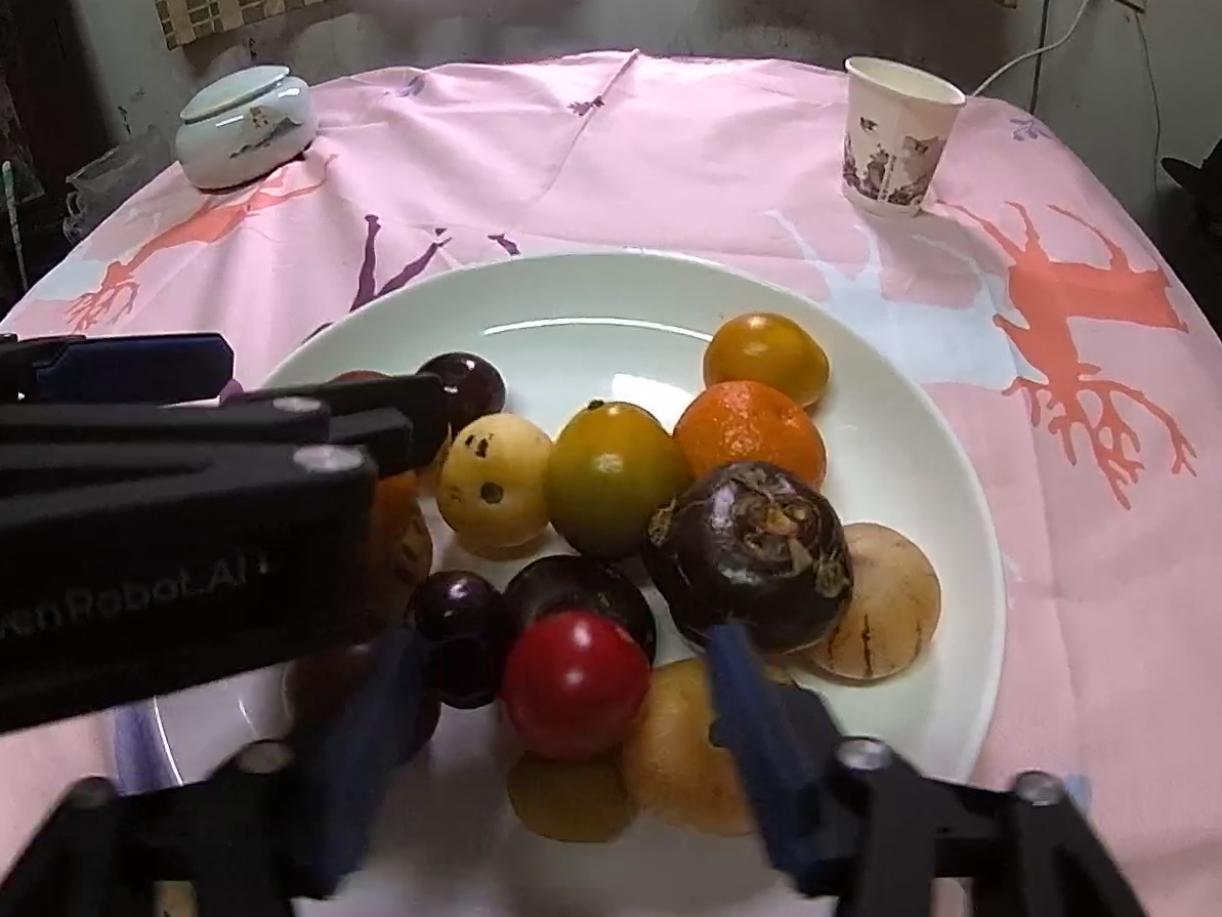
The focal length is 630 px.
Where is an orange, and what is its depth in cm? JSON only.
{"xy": [735, 422], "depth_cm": 16.8}
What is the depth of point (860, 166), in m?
0.303
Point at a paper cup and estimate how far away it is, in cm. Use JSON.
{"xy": [900, 113], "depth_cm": 25.8}
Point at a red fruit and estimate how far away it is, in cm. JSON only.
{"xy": [576, 676], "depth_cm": 11.9}
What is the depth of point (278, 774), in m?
0.069
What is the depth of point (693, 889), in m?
0.124
